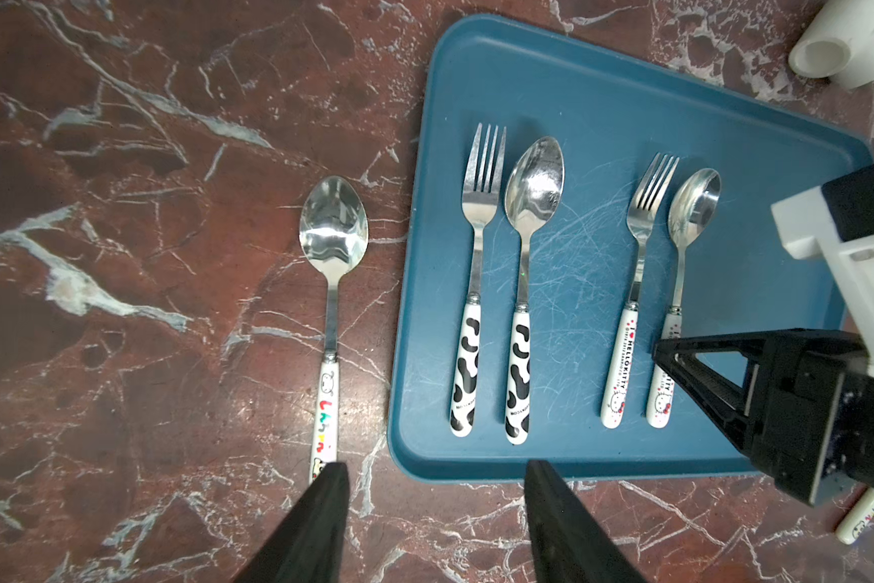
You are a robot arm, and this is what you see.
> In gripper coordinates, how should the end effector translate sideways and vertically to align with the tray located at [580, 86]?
9.5 centimeters to the right, then 9.5 centimeters up
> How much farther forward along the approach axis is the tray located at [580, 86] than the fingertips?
approximately 18.8 centimeters
